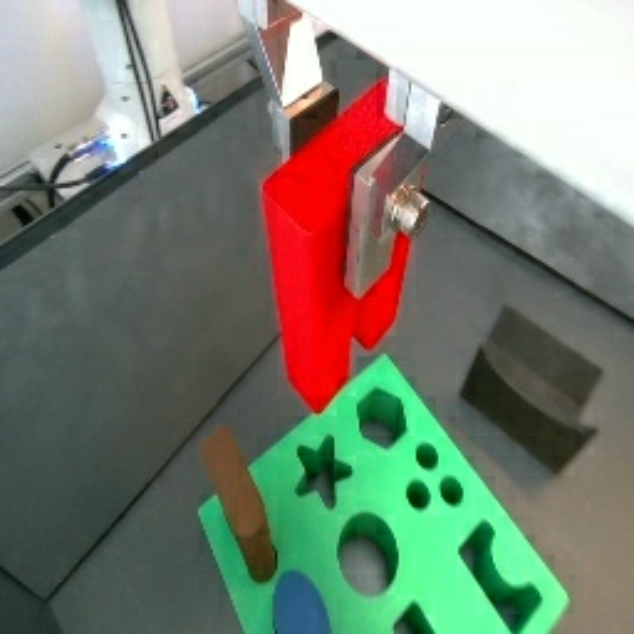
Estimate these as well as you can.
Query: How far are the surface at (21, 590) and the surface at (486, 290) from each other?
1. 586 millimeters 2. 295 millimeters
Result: 1. 586 millimeters
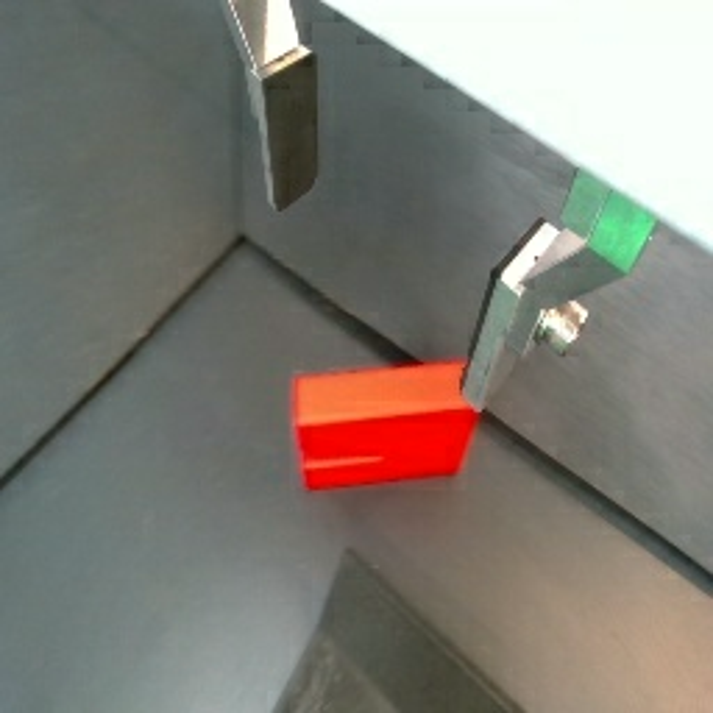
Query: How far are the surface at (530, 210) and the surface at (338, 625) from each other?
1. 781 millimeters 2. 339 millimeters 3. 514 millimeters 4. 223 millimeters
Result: 4. 223 millimeters
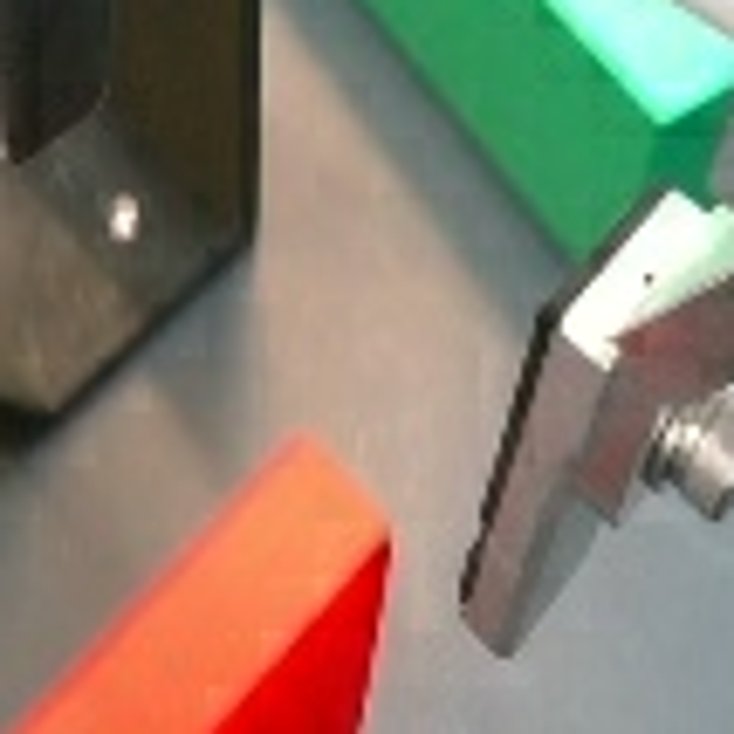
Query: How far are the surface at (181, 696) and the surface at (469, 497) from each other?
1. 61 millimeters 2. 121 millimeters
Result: 2. 121 millimeters
